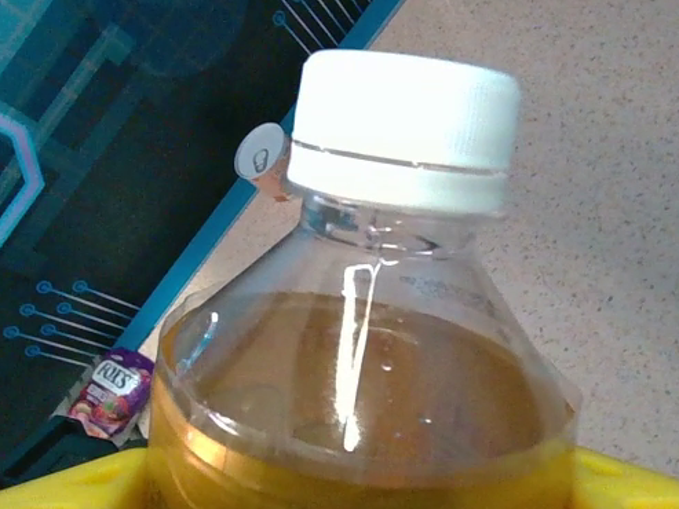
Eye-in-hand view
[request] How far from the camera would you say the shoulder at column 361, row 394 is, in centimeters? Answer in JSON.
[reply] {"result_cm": 6.6}
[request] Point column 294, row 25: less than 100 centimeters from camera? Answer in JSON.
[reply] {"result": true}
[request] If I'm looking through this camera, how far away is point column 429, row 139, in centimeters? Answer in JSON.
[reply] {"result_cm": 7.5}
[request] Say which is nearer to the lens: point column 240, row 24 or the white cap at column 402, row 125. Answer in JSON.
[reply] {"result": "white cap at column 402, row 125"}
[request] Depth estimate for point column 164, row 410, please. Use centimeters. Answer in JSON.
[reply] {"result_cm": 7.2}
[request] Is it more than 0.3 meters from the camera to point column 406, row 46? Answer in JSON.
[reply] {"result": true}
